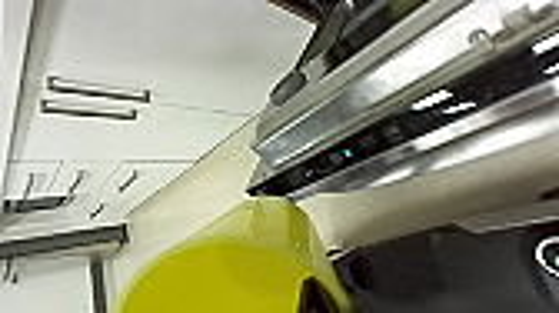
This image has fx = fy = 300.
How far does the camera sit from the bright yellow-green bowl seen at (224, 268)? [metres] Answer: Maybe 0.15 metres.
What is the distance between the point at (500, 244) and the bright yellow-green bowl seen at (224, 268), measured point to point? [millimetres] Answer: That's roughly 525 millimetres.
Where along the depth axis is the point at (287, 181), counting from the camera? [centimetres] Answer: The depth is 36 centimetres.
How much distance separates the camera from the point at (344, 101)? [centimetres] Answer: The point at (344, 101) sits about 28 centimetres away.
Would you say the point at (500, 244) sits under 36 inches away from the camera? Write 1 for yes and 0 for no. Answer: 1
